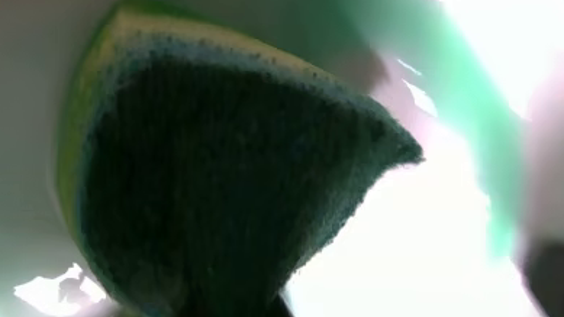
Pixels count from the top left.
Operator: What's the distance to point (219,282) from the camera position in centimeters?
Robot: 8.3 centimetres
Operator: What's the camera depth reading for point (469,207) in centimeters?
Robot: 13.5 centimetres
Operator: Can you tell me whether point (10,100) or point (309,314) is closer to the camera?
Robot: point (10,100)
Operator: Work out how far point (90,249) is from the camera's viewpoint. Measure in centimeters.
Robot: 9.4 centimetres
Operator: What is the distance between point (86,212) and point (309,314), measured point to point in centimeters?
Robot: 6.6 centimetres
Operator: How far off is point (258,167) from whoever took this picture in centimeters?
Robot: 8.5 centimetres
